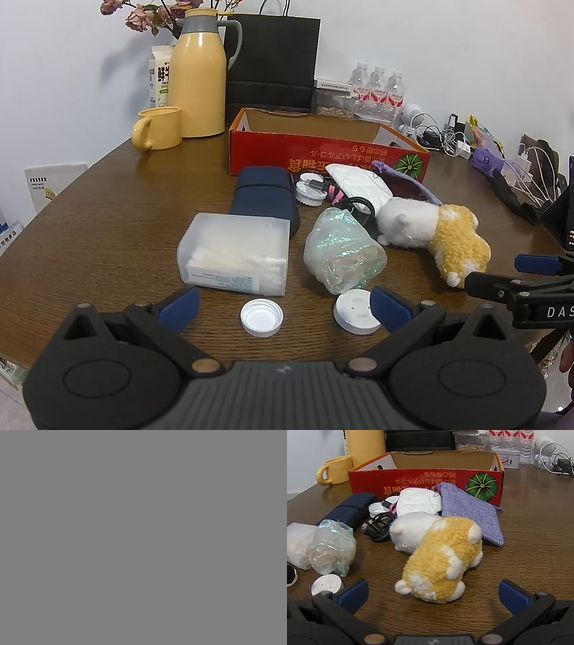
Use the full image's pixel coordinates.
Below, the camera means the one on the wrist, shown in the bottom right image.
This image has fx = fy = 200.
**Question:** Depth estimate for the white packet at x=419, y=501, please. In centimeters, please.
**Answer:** In camera coordinates, the white packet at x=419, y=501 has a depth of 33.4 cm.

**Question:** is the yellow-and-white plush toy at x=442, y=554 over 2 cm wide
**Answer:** Yes

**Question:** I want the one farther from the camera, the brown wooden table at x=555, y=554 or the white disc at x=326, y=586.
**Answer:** Depth comparison of the brown wooden table at x=555, y=554 and the white disc at x=326, y=586: the farther is the brown wooden table.

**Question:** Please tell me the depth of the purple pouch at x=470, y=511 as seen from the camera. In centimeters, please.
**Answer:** The purple pouch at x=470, y=511 lies at roughly 28.9 cm from the camera.

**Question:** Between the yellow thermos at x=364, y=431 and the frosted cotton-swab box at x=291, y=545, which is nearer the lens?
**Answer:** Looking at the frosted cotton-swab box at x=291, y=545 and the yellow thermos at x=364, y=431, the camera sits closer to the frosted cotton-swab box.

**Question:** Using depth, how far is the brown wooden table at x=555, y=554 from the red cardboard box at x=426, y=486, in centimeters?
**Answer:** The direct distance between the brown wooden table at x=555, y=554 and the red cardboard box at x=426, y=486 works out to 26.1 cm.

